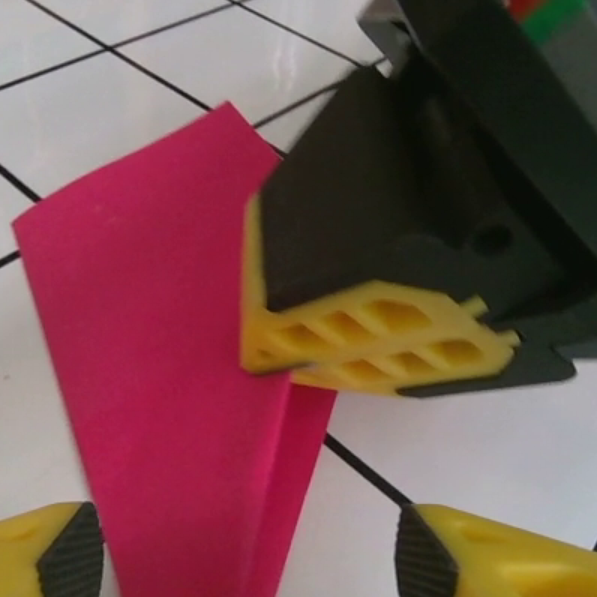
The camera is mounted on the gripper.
| the pink paper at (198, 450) horizontal offset from tool tip | Left by 1.3 centimeters |
| the pink paper depth from viewpoint | 16.3 centimeters |
